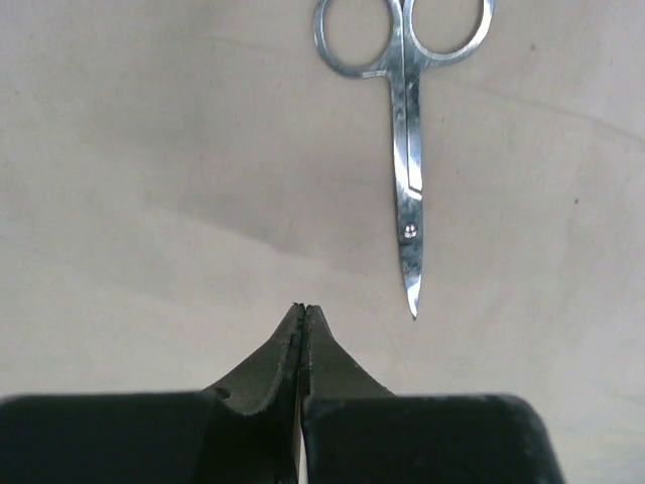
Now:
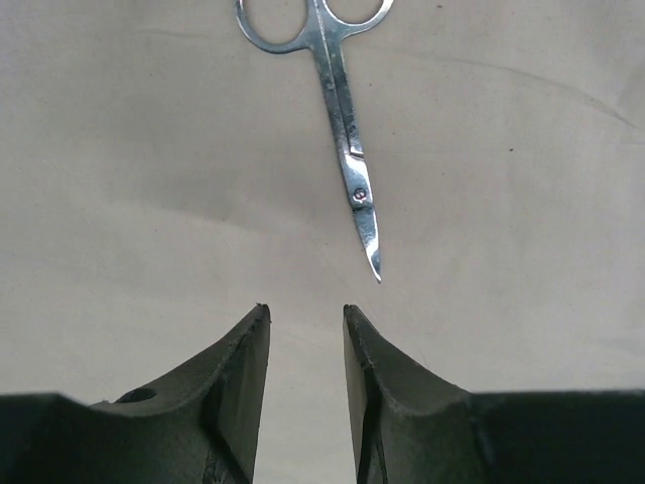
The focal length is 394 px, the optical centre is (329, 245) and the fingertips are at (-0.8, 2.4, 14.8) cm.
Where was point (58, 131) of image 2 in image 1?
[102, 132]
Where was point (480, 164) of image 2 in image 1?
[541, 212]
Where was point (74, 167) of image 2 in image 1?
[113, 170]
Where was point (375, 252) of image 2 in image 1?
[415, 288]
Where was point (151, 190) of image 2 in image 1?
[191, 201]
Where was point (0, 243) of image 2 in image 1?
[24, 239]
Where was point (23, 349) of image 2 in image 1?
[33, 345]
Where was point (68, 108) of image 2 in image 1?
[116, 109]
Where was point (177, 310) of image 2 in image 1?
[199, 321]
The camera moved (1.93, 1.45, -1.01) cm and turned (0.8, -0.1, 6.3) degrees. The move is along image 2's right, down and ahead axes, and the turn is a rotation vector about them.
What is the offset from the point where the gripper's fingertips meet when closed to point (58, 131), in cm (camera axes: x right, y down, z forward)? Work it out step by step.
Same point in image 1: (102, 132)
Lens distortion: small
Without the rotation = (102, 132) rotated by (-0.8, 0.1, -6.3) degrees = (93, 163)
Parallax in x = 93 - 58 = 35 px
Pixels from centre = 93 - 329 = -236 px
Depth = (focal length × move right - pixels from centre × move ahead) / parallax = (394 × 1.93 - (-236) × (-1.01)) / 35 = (760.42 - 238.36) / 35 = 522.06 / 35 = 14.9 cm
Right of the camera ≈ -10.4 cm
Down from the camera ≈ -4.4 cm
From the fingertips = (right, down, depth) - fingertips = (-10.4, -4.4, 14.9) - (-0.8, 2.4, 14.8) = (-9.6, -6.8, 0.1) cm
If I closed now, would that point be between the fingertips? no
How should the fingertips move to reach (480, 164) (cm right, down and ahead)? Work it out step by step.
Same point in image 1: (541, 212)
Lens distortion: small
Without the rotation = (541, 212) rotated by (-0.8, 0.1, -6.3) degrees = (537, 194)
Parallax in x = 537 - 480 = 57 px
Pixels from centre = 537 - 329 = 208 px
Depth = (focal length × move right - pixels from centre × move ahead) / parallax = (394 × 1.93 - 208 × (-1.01)) / 57 = (760.42 - (-210.08)) / 57 = 970.5 / 57 = 17.0 cm
Right of the camera = (x - centre x) × depth / focal length = (480 - 329) × 17.0 / 394 = 6.5 cm
Down from the camera = (y - centre y) × depth / focal length = (164 - 245) × 17.0 / 394 = -3.5 cm
From the fingertips = (right, down, depth) - fingertips = (6.5, -3.5, 17.0) - (-0.8, 2.4, 14.8) = (7.3, -5.9, 2.2) cm
If I closed now, would that point be between the fingertips? no
